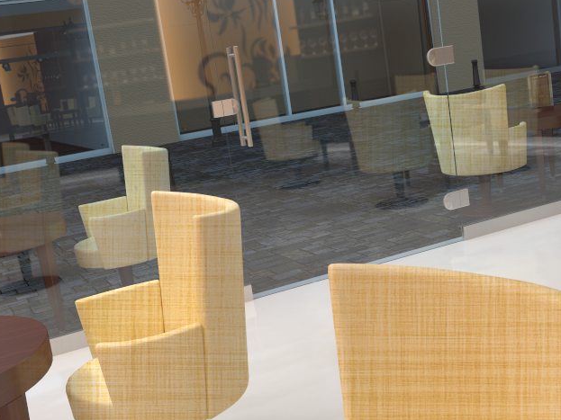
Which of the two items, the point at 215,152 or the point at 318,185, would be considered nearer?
the point at 215,152

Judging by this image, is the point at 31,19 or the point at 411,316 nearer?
the point at 411,316

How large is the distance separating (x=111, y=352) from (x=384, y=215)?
10.4 ft

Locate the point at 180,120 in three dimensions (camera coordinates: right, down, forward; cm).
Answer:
(-58, -52, 465)

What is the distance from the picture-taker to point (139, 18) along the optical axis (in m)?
4.48

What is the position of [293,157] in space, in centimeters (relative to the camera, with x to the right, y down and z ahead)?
(8, -33, 498)

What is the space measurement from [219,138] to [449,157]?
1.70 metres

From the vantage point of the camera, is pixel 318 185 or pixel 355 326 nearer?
pixel 355 326

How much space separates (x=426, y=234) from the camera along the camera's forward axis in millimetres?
5481

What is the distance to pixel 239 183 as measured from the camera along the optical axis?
4.85m

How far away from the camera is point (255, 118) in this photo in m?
4.85

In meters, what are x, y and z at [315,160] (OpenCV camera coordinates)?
(0.22, -0.31, 5.06)

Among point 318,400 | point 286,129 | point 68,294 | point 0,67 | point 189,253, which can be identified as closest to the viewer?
point 189,253

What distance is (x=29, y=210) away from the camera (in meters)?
4.35

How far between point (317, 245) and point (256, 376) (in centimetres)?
150

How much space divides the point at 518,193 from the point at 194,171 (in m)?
2.48

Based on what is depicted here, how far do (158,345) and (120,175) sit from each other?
2.25m

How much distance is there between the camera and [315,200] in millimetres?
5089

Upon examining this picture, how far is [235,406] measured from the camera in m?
3.48

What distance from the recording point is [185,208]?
3.02 m

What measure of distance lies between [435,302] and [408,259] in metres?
3.81

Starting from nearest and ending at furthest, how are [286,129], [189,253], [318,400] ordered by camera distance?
[189,253] → [318,400] → [286,129]

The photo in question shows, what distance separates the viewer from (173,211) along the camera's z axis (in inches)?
120
